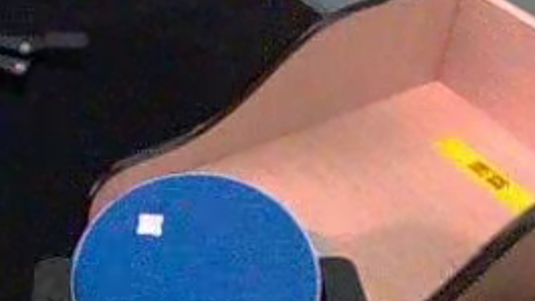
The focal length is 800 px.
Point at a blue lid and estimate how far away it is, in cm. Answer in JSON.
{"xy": [188, 287], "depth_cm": 14.7}
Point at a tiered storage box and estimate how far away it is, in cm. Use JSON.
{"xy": [406, 140], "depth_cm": 34.2}
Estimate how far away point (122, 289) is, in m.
0.15
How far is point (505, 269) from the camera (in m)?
0.25
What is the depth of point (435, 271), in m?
0.28
